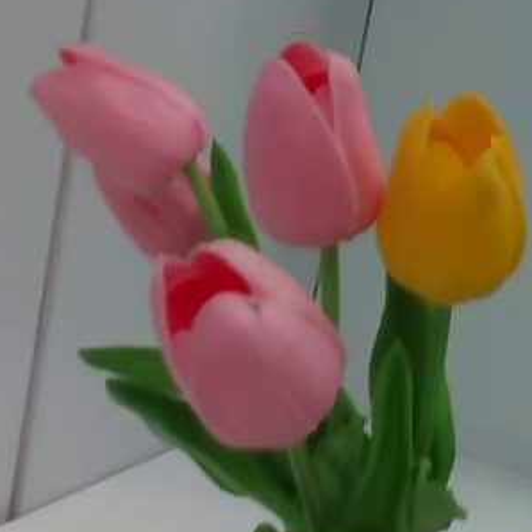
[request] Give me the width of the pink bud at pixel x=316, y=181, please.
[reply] 1.2 inches
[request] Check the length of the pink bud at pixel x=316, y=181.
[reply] 1.8 inches
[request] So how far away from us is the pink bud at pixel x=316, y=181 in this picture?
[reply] 9.7 inches
